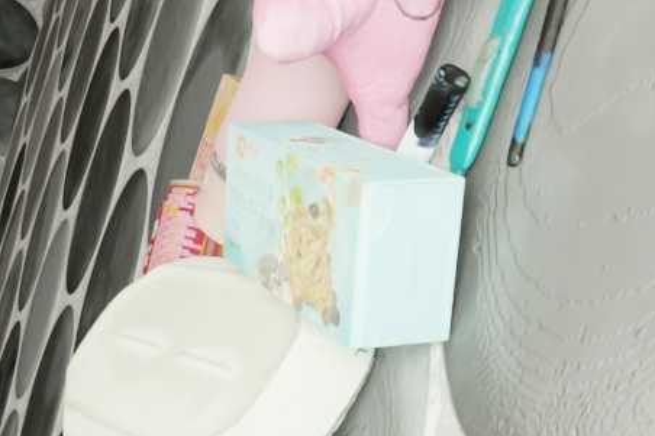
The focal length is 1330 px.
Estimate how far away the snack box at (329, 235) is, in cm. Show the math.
Endpoints: (224, 235), (460, 235)
True size ≈ 11.3 cm
Size in pixels = 460 - 224 = 236 px
Depth = focal length * true size / size in pixels = 1330 * 11.3 / 236 = 63.7 cm
